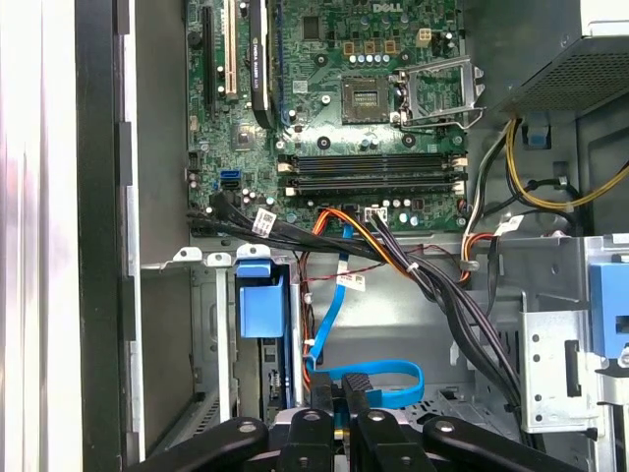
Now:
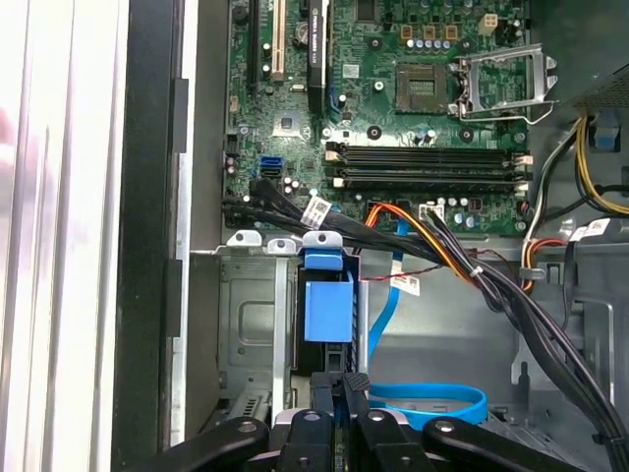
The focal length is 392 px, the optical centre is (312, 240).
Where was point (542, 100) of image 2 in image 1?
[472, 107]
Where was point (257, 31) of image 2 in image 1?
[212, 54]
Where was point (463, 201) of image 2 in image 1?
[406, 202]
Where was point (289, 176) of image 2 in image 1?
[247, 187]
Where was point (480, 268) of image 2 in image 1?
[415, 264]
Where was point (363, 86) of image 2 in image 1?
[311, 100]
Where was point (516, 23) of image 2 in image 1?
[448, 35]
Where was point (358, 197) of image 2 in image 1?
[310, 203]
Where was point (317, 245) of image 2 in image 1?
[249, 256]
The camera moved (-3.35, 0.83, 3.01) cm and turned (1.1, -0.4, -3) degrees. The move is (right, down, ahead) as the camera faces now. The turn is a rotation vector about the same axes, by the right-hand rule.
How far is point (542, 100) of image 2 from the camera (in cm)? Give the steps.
Match in image 1: (472, 107)
Lens distortion: small
Without the rotation = (472, 107) rotated by (-1.1, 0.4, 3) degrees = (481, 124)
Parallax in x = 481 − 542 = -61 px
Pixels from centre = 481 − 312 = 169 px
Depth = (focal length × move right − pixels from centre × move ahead) ÷ parallax = (392 × (-3.35) − 169 × 3.01) ÷ (-61) = (-1313.2 − 508.69) ÷ (-61) = -1821.89 ÷ (-61) = 29.9 cm
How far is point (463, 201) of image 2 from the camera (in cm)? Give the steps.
Match in image 1: (406, 202)
Lens distortion: small
Without the rotation = (406, 202) rotated by (-1.1, 0.4, 3) degrees = (410, 215)
Parallax in x = 410 − 463 = -53 px
Pixels from centre = 410 − 312 = 98 px
Depth = (focal length × move right − pixels from centre × move ahead) ÷ parallax = (392 × (-3.35) − 98 × 3.01) ÷ (-53) = (-1313.2 − 294.98) ÷ (-53) = -1608.18 ÷ (-53) = 30.3 cm
